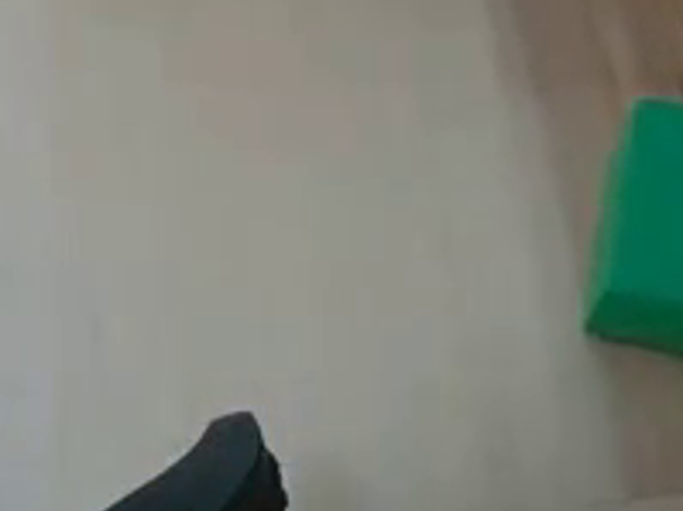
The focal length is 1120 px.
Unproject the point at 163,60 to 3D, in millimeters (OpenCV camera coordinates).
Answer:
(-24, -27, 157)

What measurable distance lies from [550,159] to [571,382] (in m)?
0.033

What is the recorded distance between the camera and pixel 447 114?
15.6 centimetres

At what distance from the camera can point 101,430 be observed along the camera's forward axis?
0.134 meters

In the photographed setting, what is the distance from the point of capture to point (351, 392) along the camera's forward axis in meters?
0.138

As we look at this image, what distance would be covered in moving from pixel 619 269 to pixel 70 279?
0.069m

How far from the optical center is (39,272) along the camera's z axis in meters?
0.143

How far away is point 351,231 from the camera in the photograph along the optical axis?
0.147 metres

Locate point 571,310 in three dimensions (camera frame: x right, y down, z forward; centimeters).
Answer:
(3.0, 0.7, 14.4)

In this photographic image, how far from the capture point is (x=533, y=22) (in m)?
0.164

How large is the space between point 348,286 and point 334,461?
2.3 centimetres

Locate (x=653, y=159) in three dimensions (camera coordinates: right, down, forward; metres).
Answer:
(0.041, -0.012, 0.141)

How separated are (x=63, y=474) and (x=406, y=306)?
46 mm

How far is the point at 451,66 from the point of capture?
0.523 feet

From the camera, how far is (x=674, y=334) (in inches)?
5.43

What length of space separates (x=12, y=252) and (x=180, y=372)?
27 millimetres

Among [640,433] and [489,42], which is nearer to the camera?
[640,433]

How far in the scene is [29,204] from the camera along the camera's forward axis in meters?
0.147
